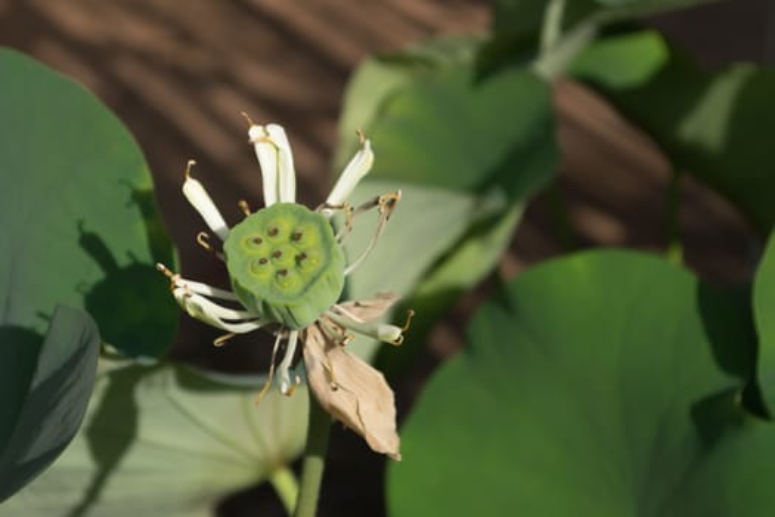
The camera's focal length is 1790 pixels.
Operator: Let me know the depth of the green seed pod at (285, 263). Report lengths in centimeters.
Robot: 46.6 cm
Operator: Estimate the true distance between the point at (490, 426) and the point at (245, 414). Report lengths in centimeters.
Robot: 9.0 cm
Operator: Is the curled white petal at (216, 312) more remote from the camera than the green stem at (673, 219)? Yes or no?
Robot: no
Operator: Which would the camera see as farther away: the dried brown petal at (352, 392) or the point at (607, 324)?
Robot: the point at (607, 324)
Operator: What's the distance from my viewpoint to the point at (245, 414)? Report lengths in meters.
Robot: 0.658 m
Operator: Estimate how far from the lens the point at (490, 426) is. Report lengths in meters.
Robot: 0.656 m
